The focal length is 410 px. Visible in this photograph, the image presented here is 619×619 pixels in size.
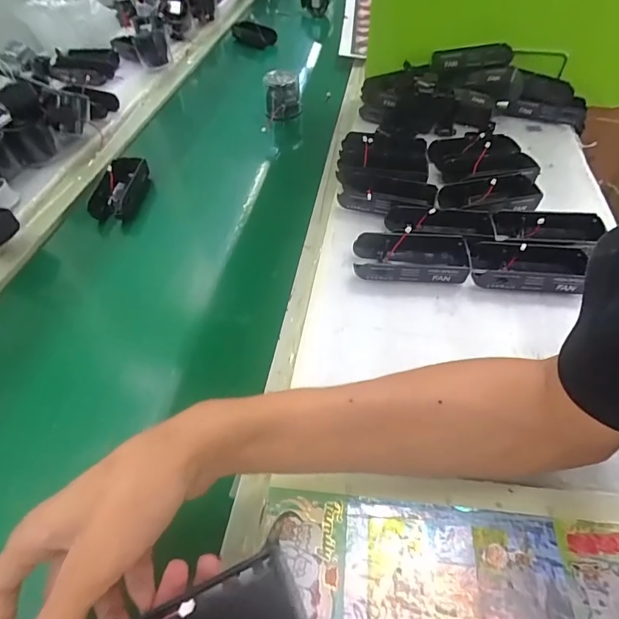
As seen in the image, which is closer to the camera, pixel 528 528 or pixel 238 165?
pixel 528 528

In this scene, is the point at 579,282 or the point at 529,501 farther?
the point at 579,282

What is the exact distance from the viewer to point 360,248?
42.1 cm

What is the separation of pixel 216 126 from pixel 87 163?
0.591 metres

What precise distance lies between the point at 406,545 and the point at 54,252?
3.860ft

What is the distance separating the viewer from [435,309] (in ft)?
1.278

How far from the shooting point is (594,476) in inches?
11.55

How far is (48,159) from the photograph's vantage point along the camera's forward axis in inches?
22.73

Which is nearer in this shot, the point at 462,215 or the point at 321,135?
the point at 462,215

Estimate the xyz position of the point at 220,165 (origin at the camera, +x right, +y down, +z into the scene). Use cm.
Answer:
(-26.5, -43.0, 123.7)

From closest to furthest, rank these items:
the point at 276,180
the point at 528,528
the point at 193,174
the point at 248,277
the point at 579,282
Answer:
the point at 528,528 < the point at 579,282 < the point at 276,180 < the point at 248,277 < the point at 193,174

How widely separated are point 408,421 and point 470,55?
1.809 feet

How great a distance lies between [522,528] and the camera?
0.267 meters

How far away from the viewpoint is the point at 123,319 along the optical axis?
4.250 feet

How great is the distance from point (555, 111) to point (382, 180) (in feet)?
1.004

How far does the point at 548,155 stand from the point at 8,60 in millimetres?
902

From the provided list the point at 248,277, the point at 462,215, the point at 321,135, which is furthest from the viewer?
the point at 248,277

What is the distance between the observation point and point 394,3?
0.593 metres

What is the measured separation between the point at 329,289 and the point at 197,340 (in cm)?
109.7

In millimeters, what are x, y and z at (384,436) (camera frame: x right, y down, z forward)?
(44, 74, 240)

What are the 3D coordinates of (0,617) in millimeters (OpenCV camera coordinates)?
(-156, 155, 208)

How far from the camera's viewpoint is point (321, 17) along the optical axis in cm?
97.8

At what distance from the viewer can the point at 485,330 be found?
1.216 ft
